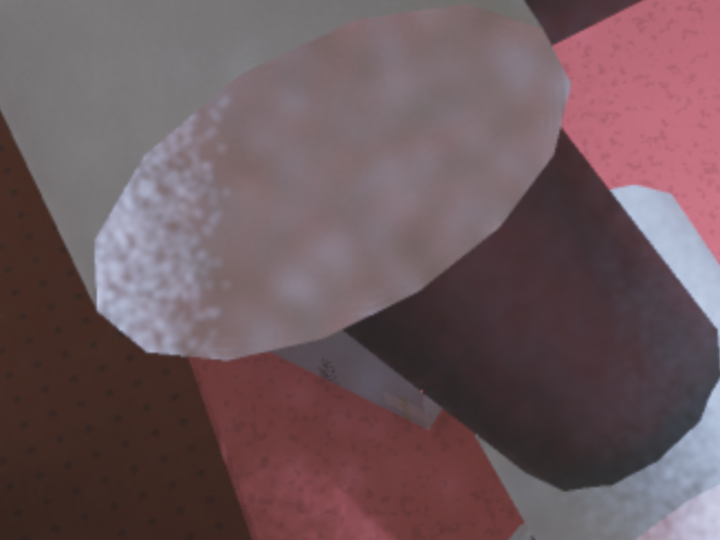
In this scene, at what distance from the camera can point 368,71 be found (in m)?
0.280

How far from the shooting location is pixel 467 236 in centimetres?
32.7

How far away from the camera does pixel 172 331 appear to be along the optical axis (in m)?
0.310

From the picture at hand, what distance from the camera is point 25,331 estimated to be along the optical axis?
153.2cm

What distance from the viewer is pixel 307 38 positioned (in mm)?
269
